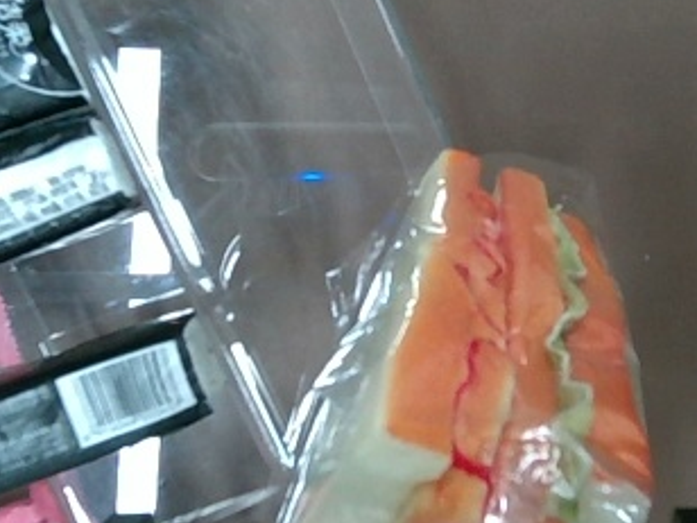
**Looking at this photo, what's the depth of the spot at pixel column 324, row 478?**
150 millimeters

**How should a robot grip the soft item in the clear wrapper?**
Gently, without squeezing it

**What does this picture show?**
A plastic-wrapped sandwich-like item with orange-brown bread and a frilly green layer lies beside a clear plastic container, with black packages bearing white labels on the left.

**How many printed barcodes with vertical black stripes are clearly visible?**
One

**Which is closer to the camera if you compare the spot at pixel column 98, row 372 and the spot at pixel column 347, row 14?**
the spot at pixel column 98, row 372

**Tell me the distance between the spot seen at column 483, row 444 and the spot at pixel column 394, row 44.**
264 millimeters

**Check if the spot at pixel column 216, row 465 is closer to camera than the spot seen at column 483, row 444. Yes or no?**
no

